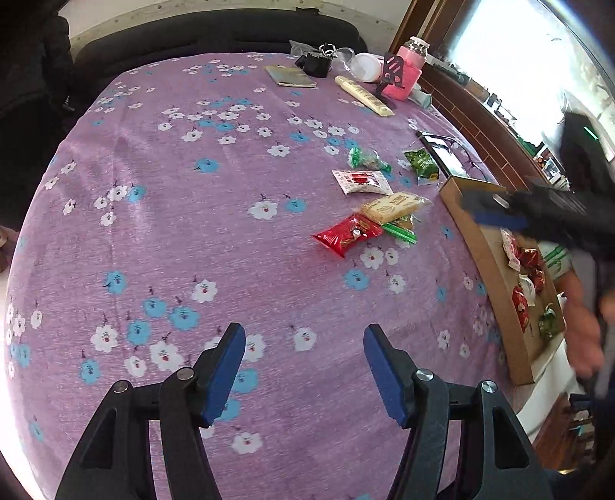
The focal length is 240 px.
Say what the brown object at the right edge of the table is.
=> It is an open cardboard box with some small wrapped items inside.
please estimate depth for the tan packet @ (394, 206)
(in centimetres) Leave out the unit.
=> 22.9
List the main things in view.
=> Flowered tablecloth, wrapped snacks, cardboard box, pink bottle, cream tube, glasses, gripper jaws
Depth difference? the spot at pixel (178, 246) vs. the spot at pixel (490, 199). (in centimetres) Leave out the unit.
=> 4.9
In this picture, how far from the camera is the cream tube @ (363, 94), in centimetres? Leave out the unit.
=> 37.1
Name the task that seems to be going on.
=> Sorting wrapped snacks into a box
